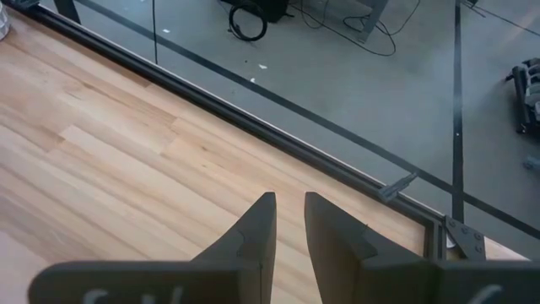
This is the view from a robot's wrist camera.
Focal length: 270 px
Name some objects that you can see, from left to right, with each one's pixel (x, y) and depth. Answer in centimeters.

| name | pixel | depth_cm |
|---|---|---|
| black metal bracket | [387, 193] | 40.5 |
| black metal frame | [433, 222] | 40.6 |
| black metal bracket | [471, 244] | 39.1 |

